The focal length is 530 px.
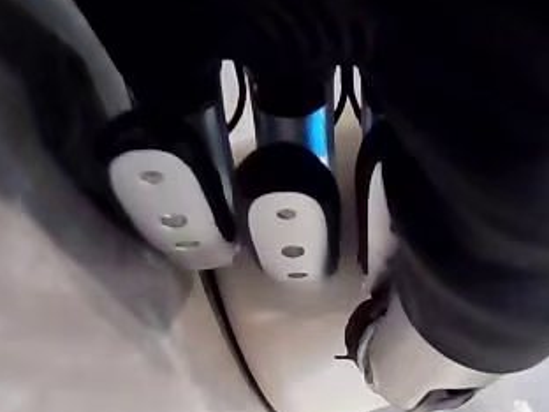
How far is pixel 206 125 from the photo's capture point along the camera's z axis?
9.7 cm

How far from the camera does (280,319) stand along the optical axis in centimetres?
14.4

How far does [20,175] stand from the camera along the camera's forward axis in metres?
0.09

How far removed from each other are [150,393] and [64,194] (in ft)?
0.13

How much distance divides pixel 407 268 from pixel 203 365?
7.2 cm

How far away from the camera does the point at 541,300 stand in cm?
6.1

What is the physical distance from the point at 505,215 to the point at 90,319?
7.2cm

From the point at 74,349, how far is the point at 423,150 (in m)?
0.07

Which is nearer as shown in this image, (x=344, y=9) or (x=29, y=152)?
(x=344, y=9)

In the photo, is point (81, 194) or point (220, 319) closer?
point (81, 194)

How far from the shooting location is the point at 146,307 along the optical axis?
0.11 metres

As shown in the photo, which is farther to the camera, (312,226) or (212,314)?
(212,314)

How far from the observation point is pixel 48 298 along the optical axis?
8.8 cm

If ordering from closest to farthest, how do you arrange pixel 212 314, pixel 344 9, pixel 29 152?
pixel 344 9 → pixel 29 152 → pixel 212 314

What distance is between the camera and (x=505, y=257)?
0.06 m

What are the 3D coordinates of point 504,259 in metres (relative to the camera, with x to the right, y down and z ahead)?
(0.028, 0.006, 0.061)

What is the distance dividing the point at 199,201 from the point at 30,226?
0.03 m

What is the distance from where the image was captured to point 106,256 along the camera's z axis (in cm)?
10.5

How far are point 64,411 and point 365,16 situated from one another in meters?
0.07

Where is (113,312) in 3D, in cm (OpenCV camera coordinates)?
(-2.9, 2.0, 10.3)

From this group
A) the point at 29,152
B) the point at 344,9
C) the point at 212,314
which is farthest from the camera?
the point at 212,314

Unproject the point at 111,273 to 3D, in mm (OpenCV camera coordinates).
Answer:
(-30, 13, 106)

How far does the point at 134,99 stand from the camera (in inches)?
3.76
